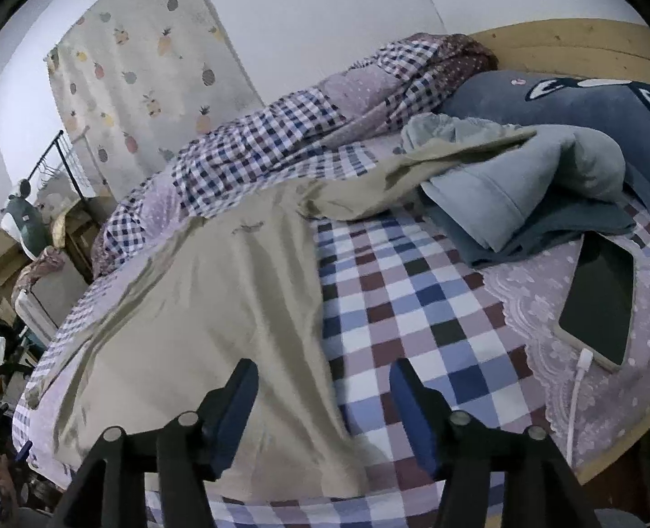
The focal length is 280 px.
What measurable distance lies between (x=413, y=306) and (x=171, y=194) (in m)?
1.01

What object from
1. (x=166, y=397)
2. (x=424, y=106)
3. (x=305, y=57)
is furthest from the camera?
(x=305, y=57)

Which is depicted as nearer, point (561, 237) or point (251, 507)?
point (251, 507)

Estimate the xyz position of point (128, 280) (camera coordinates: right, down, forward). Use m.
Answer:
(-0.629, 0.038, 0.733)

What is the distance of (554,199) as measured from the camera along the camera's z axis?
228 mm

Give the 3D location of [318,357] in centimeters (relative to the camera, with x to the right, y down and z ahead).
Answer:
(-0.5, 8.1, 23.4)

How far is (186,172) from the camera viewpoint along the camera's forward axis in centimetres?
91.9

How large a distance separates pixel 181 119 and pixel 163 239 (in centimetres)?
79.8

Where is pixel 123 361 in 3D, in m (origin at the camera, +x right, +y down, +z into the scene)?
(-0.326, 0.146, 0.341)

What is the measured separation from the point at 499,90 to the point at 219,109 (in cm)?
127.6

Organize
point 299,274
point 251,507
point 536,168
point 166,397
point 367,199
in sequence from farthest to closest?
point 367,199
point 299,274
point 166,397
point 536,168
point 251,507

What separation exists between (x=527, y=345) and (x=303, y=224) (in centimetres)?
39.1

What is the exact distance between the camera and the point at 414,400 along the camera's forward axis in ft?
0.27

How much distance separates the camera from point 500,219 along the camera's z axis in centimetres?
22.7

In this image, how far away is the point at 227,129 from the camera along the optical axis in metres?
1.05

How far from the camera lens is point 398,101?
0.84 m

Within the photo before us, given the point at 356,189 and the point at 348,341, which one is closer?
the point at 348,341

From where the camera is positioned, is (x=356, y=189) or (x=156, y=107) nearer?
(x=356, y=189)

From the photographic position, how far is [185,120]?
48.74 inches

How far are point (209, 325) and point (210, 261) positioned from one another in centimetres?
19.6

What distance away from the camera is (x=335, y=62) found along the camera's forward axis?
1140 mm

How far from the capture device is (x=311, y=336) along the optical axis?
25.9 centimetres
